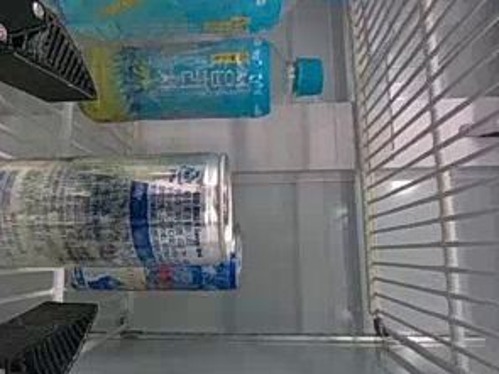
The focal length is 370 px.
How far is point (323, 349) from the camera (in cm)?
36.0
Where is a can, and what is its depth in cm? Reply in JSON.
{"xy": [90, 212], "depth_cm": 15.1}
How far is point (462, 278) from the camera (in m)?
0.42
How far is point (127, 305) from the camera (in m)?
0.42
